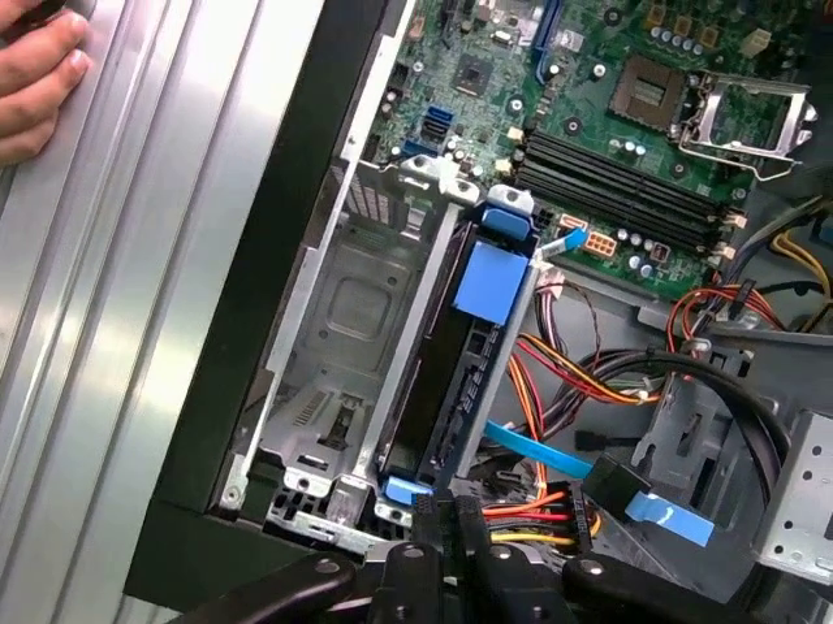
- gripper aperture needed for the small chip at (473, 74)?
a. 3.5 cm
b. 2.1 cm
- b
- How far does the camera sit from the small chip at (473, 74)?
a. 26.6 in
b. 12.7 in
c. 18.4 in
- b
